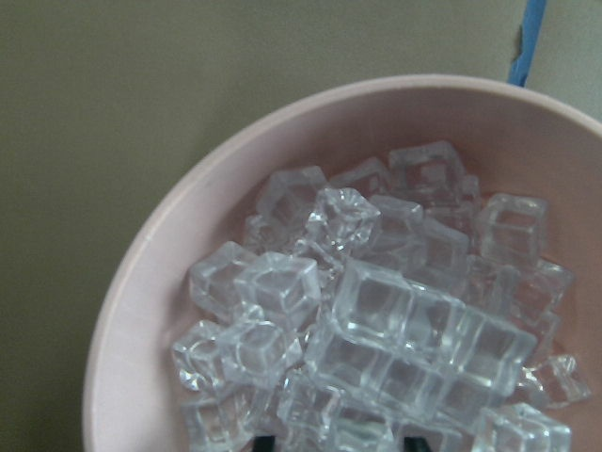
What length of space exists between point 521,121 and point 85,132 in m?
0.191

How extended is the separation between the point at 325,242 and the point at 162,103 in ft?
0.370

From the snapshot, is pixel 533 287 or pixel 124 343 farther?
pixel 533 287

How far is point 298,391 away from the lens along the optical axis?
0.168 metres

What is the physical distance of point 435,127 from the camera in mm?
154

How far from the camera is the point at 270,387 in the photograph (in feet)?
0.553

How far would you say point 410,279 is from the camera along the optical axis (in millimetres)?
172

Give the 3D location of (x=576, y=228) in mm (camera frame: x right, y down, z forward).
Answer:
(107, 1, 170)

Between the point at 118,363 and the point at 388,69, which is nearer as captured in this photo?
the point at 118,363

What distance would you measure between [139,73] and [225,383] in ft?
0.493

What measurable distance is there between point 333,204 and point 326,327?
4.7cm

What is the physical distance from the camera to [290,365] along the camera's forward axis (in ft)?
0.549

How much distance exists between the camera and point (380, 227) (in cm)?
17.0

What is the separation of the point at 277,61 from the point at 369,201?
0.304ft

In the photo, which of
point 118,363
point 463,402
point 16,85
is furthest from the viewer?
point 16,85

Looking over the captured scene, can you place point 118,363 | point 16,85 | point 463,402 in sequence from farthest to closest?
point 16,85 → point 463,402 → point 118,363

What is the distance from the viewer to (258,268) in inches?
6.51

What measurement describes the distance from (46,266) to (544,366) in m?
0.237

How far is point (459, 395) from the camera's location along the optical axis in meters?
0.168

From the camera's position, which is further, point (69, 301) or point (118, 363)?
point (69, 301)

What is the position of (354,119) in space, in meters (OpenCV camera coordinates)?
(0.017, -0.034, 0.140)

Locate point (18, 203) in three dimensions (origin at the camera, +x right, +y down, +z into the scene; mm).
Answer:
(-139, -10, 212)

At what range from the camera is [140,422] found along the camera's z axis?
0.150m
